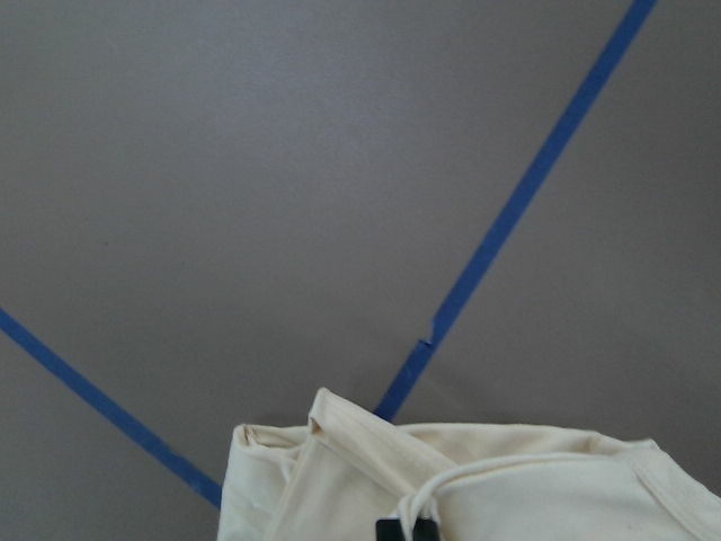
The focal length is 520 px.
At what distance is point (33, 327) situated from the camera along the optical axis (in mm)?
310

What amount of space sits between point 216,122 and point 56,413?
0.628 ft

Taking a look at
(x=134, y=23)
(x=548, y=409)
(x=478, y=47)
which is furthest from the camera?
(x=134, y=23)

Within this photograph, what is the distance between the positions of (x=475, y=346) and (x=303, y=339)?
8.9 centimetres

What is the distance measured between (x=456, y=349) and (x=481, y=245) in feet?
0.178

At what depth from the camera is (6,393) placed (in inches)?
12.11

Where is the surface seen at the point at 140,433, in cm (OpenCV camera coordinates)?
(-12.2, 9.1, 28.7)

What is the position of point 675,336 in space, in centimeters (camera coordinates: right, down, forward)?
(14.5, 3.1, 24.1)

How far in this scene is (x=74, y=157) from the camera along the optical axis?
31.9 cm

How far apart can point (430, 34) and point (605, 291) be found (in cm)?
16.3

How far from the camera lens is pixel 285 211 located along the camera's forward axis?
11.29 inches

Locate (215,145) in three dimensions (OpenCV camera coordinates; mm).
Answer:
(-84, -71, 300)

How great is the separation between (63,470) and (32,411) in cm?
4.0

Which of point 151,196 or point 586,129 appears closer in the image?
point 586,129

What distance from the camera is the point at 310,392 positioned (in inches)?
10.66

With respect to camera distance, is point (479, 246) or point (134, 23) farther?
point (134, 23)

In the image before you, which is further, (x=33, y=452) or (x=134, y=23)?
(x=134, y=23)

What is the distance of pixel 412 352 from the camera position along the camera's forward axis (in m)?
0.263

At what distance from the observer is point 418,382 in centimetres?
26.1

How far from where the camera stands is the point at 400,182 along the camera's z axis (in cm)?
27.6

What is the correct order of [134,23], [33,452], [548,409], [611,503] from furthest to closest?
1. [134,23]
2. [33,452]
3. [548,409]
4. [611,503]

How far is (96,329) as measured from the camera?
0.988 feet

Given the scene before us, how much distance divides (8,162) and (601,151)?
34.9 centimetres
